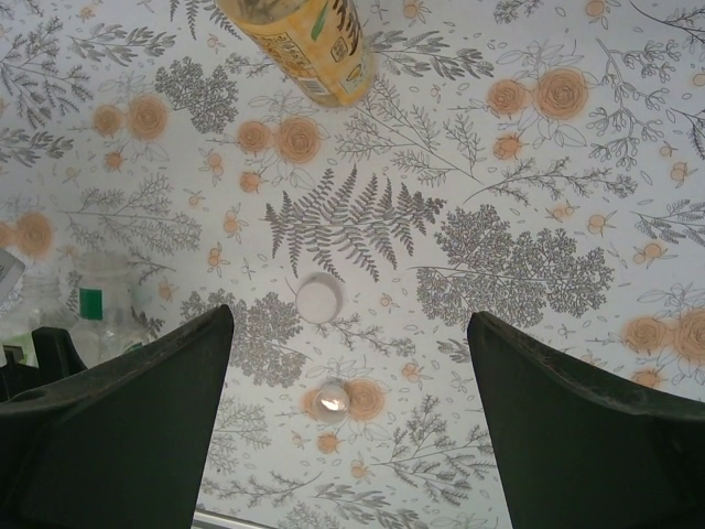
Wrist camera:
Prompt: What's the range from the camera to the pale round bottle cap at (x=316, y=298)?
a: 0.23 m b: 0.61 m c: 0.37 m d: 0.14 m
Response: c: 0.37 m

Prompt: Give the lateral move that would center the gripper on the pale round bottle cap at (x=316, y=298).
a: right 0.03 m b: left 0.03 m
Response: b: left 0.03 m

